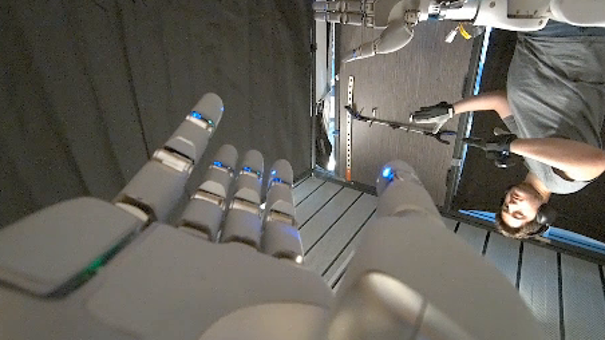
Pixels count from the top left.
What's the distance from my viewpoint to the spot at pixel column 86, row 0? Reply in plain English. It's about 0.62 m away.
Distance between the spot at pixel column 601, row 256 and the spot at pixel column 573, row 218 please
Reply in plain English. Just about 0.26 m.
The spot at pixel column 263, row 56 — depth? Reply in plain English. Close to 1.08 m.
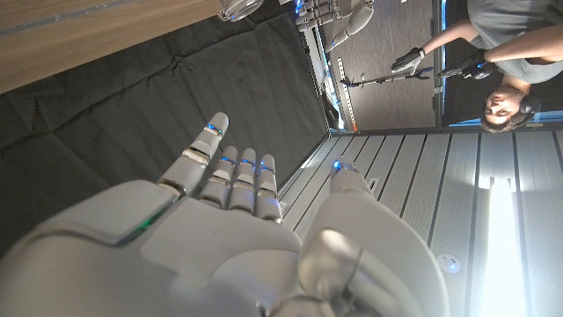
What's the distance from my viewpoint to the spot at pixel column 409, row 150? Reply in plain English. It's about 2.13 m away.
Distance between the spot at pixel column 229, row 22 and the spot at pixel column 76, row 40 please
Reply in plain English. Just about 0.59 m.
The spot at pixel column 423, row 131 — depth? Reply in plain English. Close to 2.18 m.
